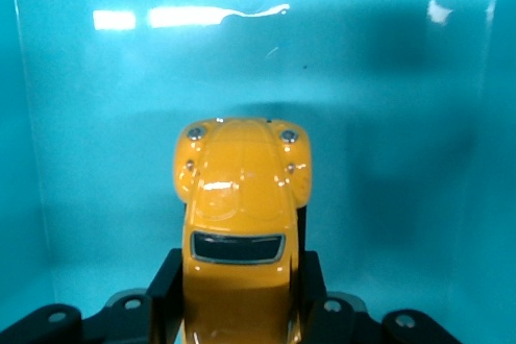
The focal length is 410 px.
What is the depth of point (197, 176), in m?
0.13
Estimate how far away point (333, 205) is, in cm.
20.5
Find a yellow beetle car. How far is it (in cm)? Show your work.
Position in the image: (242, 169)
Edges: (182, 249), (299, 249)
Size in pixels = 299 − 182 = 117 px
True size ≈ 3.7 cm
Depth = focal length × true size ÷ size in pixels = 410 × 3.7 ÷ 117 = 13.0 cm
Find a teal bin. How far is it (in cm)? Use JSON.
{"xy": [430, 216], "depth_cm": 20.4}
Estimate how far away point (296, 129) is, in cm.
14.2
